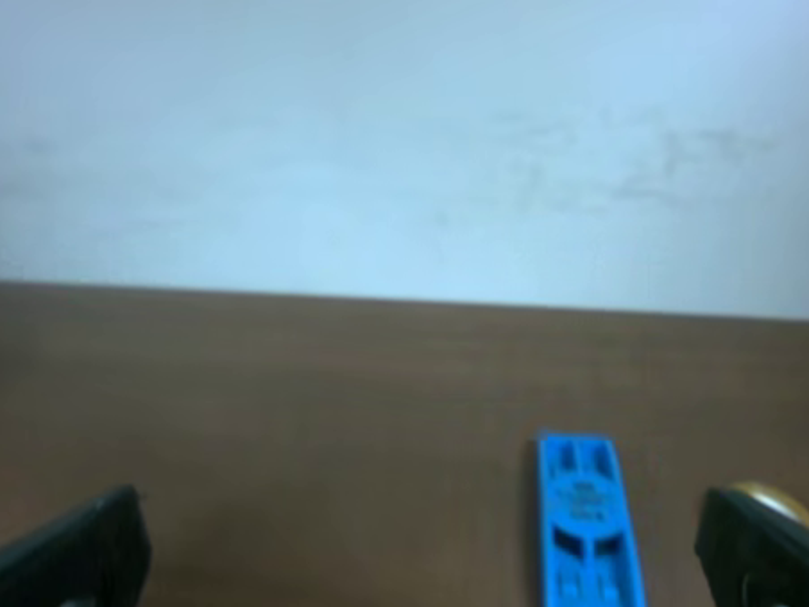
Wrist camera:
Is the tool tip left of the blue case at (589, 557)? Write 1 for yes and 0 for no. 1
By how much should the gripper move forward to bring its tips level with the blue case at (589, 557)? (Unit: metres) roughly 0.173 m
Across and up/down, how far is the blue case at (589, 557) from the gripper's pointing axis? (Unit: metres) right: 0.093 m and down: 0.203 m
